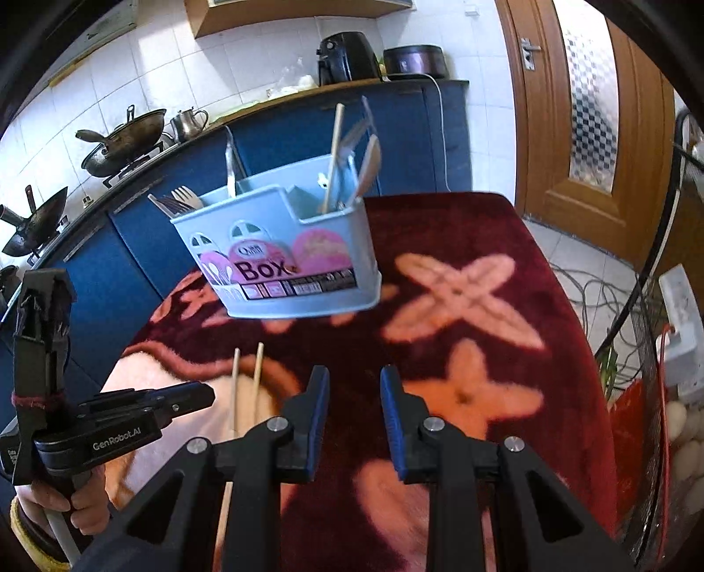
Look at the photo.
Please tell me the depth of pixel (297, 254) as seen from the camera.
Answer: It's 9.0 in away.
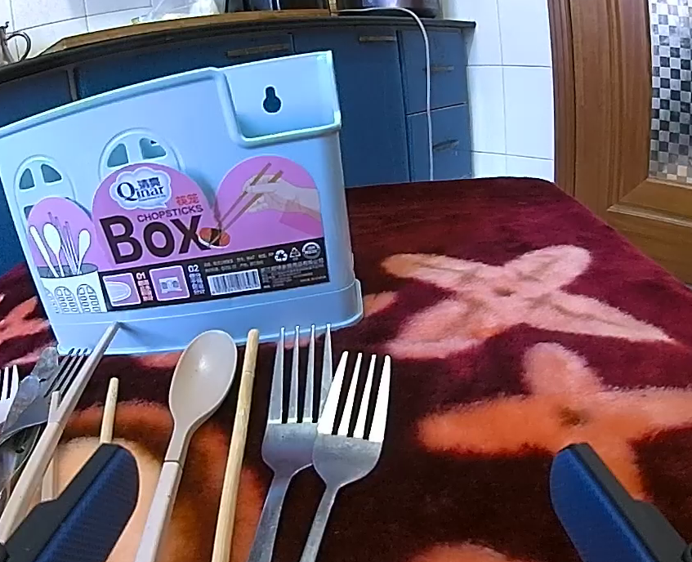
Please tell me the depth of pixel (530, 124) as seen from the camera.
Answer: It's 57.6 in away.
